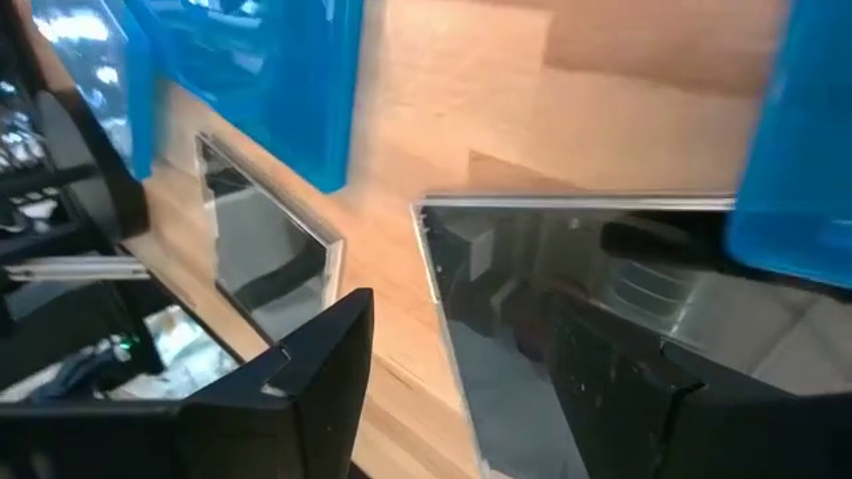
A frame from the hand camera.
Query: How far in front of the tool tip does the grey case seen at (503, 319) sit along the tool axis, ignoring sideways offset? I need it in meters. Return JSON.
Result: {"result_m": 0.049}
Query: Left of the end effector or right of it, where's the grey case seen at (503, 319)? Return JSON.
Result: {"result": "right"}
